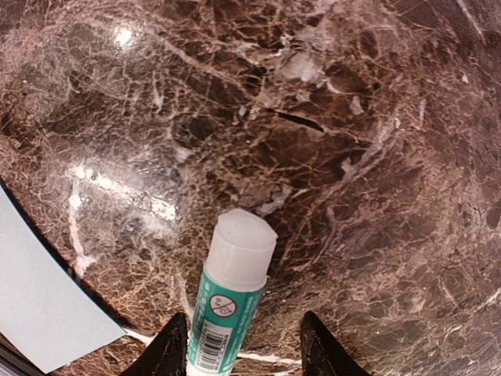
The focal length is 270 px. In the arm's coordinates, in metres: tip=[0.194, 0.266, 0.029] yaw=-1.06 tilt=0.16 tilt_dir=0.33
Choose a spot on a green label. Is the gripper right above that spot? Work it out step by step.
Green label: pixel (225, 311)
Where the gripper would land: (244, 325)
Gap right in the image ≈ -0.006 m
Gap up in the image ≈ 0.011 m
Image right, in the arm's axes = (cos(yaw), sin(yaw)) = (cos(-1.06), sin(-1.06)) = (0.489, -0.872)
Image up, in the arm's axes = (-sin(yaw), cos(yaw)) = (0.872, 0.489)
Move = gap right × image right + gap up × image up = -0.006 × (0.489, -0.872) + 0.011 × (0.872, 0.489) = (0.007, 0.011) m
Goal = tip + move = (0.194, 0.266) + (0.007, 0.011) = (0.201, 0.277) m
Distance to move = √(0.007² + 0.011²) = 0.013 m
Lined up (within 0.02 m)? 0.013 < 0.02, so yes
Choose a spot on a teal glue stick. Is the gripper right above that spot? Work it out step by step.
Teal glue stick: pixel (244, 240)
Where the gripper would land: (244, 325)
Gap right in the image ≈ 0.000 m
Gap up in the image ≈ 0.038 m
Image right, in the arm's axes = (cos(yaw), sin(yaw)) = (cos(-1.06), sin(-1.06)) = (0.489, -0.872)
Image up, in the arm's axes = (-sin(yaw), cos(yaw)) = (0.872, 0.489)
Move = gap right × image right + gap up × image up = 0.000 × (0.489, -0.872) + 0.038 × (0.872, 0.489) = (0.033, 0.019) m
Goal = tip + move = (0.194, 0.266) + (0.033, 0.019) = (0.227, 0.285) m
Distance to move = √(0.033² + 0.019²) = 0.038 m
Lined up (within 0.02 m)? 0.038 ≥ 0.02, so no
